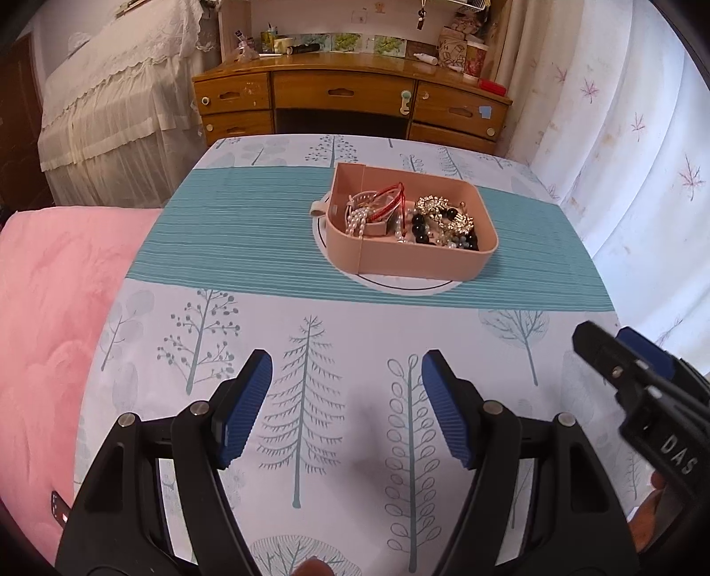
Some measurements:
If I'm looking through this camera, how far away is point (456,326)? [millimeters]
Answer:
Around 239 mm.
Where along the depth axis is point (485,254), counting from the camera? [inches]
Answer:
It's 9.2 in away.
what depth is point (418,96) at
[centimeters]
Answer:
It's roughly 74.4 cm from the lens.
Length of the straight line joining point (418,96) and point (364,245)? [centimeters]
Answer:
It comes to 80.2 cm.
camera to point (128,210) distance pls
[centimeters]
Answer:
Somewhere near 51.9 cm.
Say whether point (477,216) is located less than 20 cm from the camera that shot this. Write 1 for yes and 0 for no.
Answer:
0
